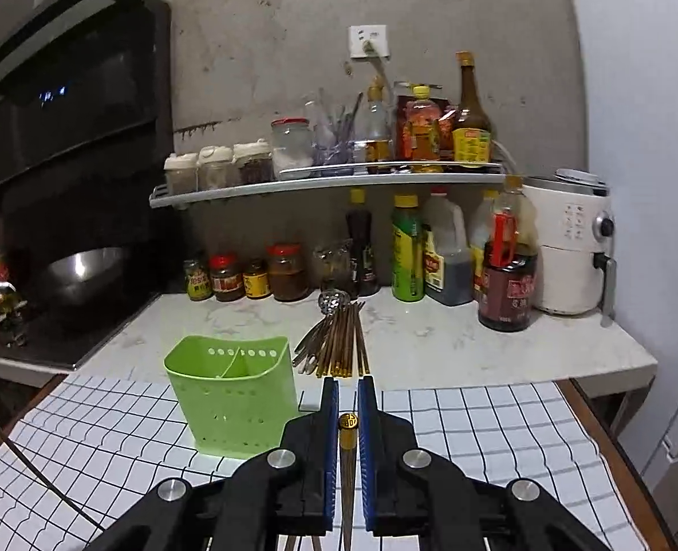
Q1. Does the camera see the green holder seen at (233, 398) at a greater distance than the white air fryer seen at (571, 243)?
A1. no

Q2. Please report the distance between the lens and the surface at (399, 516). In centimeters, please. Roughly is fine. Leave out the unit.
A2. 6

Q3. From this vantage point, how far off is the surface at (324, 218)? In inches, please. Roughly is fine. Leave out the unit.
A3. 33

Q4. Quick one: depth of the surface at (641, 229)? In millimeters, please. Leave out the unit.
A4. 527

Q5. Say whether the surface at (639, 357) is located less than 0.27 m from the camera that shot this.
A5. no

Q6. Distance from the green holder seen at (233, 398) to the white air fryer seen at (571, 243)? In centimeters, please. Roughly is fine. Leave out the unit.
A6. 66

